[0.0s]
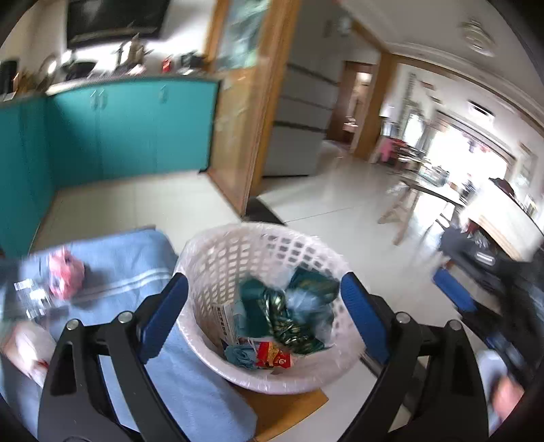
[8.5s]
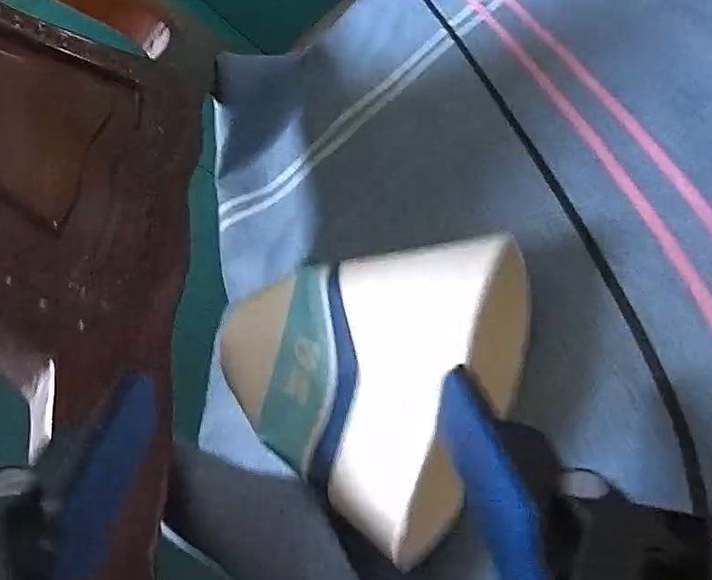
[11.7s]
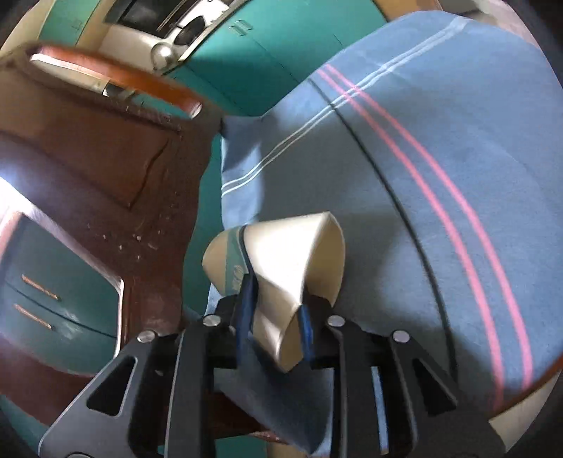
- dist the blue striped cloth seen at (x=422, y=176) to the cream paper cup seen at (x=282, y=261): 3.6 inches
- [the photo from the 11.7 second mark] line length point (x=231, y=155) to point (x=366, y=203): 8.9 inches
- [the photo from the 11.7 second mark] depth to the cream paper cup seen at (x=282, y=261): 4.1 inches
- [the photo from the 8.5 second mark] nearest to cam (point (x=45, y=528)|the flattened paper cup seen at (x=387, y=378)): point (x=45, y=528)
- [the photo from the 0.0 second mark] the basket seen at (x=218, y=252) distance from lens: 13.3 inches
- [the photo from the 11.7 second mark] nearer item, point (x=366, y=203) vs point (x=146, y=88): point (x=366, y=203)
